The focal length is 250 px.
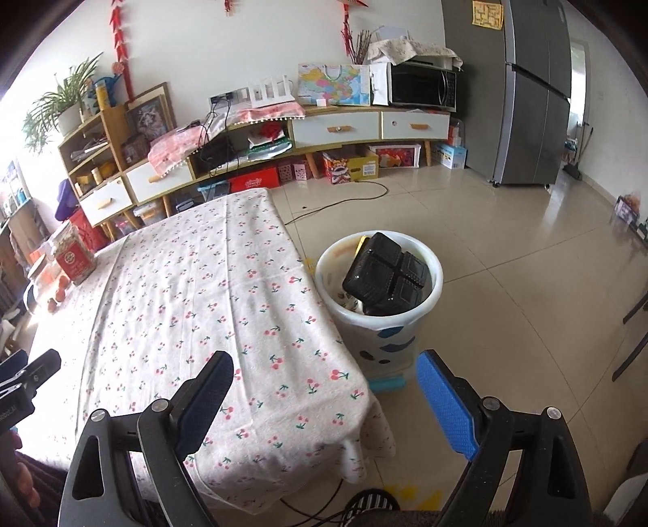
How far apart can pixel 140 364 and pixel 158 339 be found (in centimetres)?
4.6

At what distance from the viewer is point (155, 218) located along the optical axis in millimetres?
1186

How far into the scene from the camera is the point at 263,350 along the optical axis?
264mm

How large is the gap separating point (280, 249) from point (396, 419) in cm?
42.6

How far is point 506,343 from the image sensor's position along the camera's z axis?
556mm

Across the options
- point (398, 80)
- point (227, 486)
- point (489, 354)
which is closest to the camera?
point (227, 486)

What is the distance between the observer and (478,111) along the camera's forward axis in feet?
3.352

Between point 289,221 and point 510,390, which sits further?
point 289,221

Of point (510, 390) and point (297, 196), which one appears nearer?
point (510, 390)

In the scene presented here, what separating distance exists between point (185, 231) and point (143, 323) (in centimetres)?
24.3

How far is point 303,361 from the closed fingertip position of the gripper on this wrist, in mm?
137

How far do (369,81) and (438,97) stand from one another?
404mm

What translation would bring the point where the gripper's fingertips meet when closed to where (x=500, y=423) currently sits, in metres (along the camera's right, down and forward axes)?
(0.055, 0.008, -0.073)

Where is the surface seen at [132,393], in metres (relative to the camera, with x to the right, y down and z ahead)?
(-0.248, 0.138, 0.226)

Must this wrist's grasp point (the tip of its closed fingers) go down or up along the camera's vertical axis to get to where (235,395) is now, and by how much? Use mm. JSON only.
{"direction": "down", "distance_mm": 76}

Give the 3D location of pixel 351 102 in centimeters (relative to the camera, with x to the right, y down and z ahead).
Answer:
(14.5, -103.8, 113.5)

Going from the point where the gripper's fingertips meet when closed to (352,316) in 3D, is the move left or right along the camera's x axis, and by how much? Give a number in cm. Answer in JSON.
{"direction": "right", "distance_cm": 3.2}

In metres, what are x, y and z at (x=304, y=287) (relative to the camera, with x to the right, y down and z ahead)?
(-0.028, 0.003, 0.330)

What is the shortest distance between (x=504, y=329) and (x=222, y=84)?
5.578 feet

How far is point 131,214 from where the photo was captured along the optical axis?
1090mm

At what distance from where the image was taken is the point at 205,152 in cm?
100.4

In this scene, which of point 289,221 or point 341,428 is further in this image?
point 289,221

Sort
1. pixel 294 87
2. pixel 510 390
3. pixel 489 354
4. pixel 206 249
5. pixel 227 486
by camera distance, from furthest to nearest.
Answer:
pixel 294 87
pixel 489 354
pixel 510 390
pixel 206 249
pixel 227 486

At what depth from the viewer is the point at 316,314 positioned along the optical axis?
297 mm

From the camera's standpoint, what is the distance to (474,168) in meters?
1.311

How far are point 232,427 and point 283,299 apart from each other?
0.173 metres

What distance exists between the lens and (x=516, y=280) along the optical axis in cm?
70.1
